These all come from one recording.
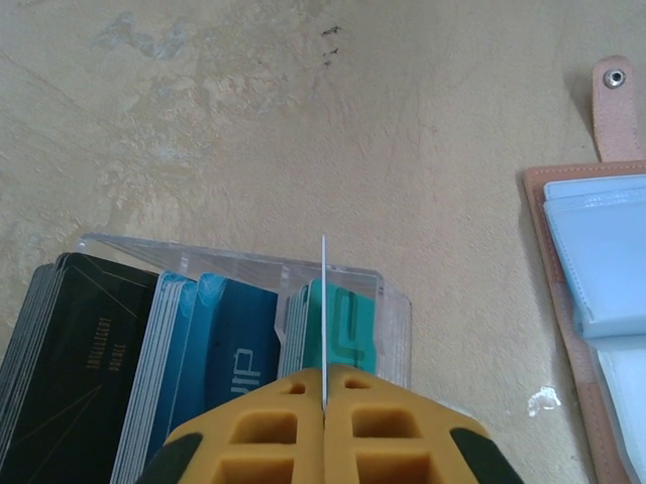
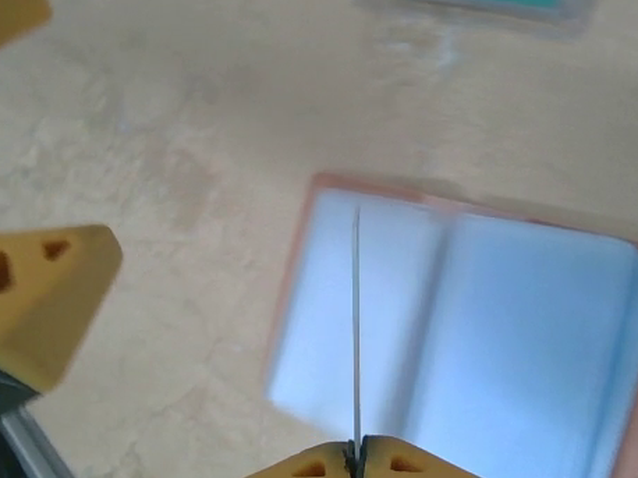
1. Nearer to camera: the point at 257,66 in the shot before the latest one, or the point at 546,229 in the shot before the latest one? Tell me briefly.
The nearer one is the point at 546,229 in the shot before the latest one.
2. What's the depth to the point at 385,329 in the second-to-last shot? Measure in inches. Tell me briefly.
Somewhere near 6.9 inches.
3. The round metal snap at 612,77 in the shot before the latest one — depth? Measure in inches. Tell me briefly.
Approximately 8.0 inches.
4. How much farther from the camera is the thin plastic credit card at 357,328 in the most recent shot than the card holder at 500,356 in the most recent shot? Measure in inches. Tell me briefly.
By about 1.3 inches.
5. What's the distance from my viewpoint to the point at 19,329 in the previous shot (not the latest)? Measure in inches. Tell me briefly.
It's roughly 4.2 inches from the lens.
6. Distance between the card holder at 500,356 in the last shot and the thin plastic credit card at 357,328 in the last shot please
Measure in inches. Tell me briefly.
Approximately 2.3 inches.
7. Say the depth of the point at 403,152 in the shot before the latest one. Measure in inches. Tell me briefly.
Roughly 8.1 inches from the viewpoint.
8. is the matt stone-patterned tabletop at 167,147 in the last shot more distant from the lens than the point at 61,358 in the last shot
Yep
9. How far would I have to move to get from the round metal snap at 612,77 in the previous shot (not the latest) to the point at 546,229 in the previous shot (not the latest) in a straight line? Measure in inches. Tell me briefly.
Close to 3.8 inches.
